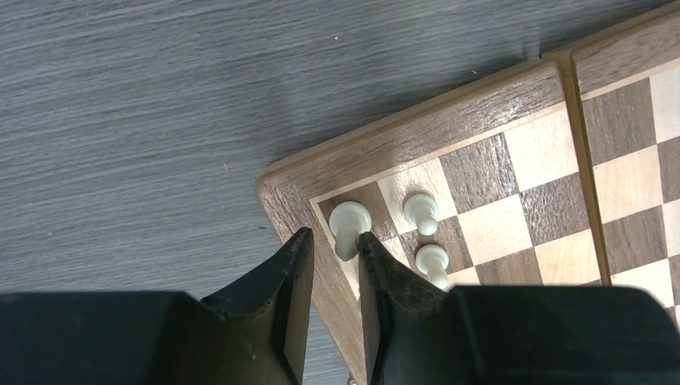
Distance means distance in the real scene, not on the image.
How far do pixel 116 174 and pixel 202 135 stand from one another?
0.055 m

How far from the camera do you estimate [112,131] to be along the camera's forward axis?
0.183 metres

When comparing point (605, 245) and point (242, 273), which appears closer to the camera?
point (605, 245)

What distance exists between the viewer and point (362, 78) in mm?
171

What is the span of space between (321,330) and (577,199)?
162 millimetres

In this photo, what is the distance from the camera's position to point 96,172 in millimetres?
191

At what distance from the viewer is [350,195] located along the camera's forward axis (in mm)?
164

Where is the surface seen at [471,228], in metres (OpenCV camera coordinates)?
(0.064, 0.016, 0.168)

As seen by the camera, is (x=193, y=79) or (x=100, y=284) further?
(x=100, y=284)

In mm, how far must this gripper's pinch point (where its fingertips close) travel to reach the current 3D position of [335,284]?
43

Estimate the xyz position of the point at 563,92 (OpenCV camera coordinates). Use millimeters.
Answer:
(94, -43, 145)

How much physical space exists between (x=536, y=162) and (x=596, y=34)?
63mm

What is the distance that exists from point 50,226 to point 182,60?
0.428 feet

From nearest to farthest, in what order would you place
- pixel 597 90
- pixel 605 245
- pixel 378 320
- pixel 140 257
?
pixel 378 320, pixel 597 90, pixel 605 245, pixel 140 257

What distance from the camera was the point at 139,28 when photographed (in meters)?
0.166

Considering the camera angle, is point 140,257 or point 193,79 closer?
point 193,79

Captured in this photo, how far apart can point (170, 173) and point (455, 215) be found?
152 mm

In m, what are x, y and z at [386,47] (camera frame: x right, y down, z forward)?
(0.022, -0.071, 0.166)

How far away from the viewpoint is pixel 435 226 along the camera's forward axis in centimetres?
16.1

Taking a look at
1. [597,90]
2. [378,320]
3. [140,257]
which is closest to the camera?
[378,320]

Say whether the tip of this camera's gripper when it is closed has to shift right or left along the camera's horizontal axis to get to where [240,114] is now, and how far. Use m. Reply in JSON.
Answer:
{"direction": "left", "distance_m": 0.049}

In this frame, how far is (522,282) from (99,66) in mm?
241

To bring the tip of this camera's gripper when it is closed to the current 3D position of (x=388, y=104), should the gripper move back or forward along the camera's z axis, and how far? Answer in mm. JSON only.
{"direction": "forward", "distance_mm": 26}

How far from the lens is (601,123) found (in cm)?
15.0

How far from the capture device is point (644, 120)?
15.0cm

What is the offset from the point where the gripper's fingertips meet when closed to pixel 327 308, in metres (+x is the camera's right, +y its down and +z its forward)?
(-0.004, 0.044, 0.038)

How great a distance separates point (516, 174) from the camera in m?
0.158
